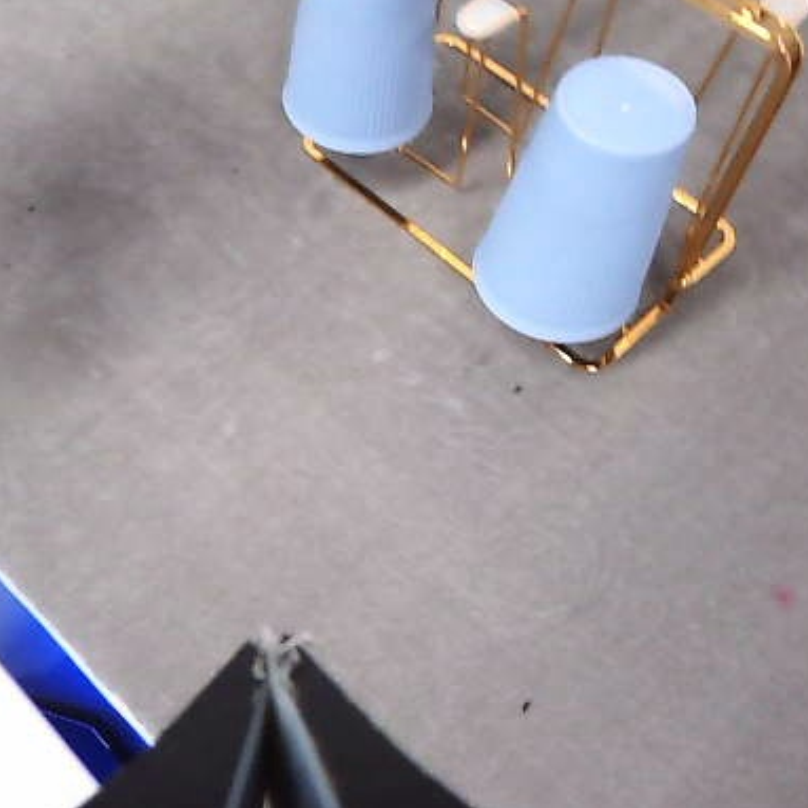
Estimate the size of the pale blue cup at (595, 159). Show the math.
True span ≈ 12.6 cm
Opposite edges: (536, 338), (629, 58)
Span in pixels = √((629 − 536)² + (338 − 58)²) = 295 px
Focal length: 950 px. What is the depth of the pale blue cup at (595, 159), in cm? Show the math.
Distance = focal length × true span ÷ span in pixels = 950 × 12.6 ÷ 295 = 40.6 cm
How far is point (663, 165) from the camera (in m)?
0.378
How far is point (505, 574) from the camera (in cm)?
45.6
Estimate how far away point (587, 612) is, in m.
0.447
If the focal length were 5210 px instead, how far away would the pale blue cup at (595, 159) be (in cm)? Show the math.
Distance = focal length × true span ÷ span in pixels = 5210 × 12.6 ÷ 295 = 222.5 cm
